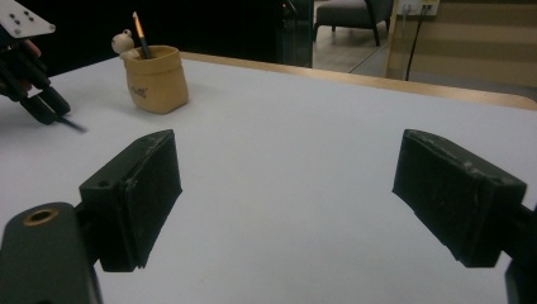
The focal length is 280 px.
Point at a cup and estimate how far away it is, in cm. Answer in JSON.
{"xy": [155, 74], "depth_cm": 35.4}
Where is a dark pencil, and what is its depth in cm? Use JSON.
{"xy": [142, 38], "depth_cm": 39.1}
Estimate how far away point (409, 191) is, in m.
0.097
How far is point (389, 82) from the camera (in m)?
0.481
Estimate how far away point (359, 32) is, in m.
3.707
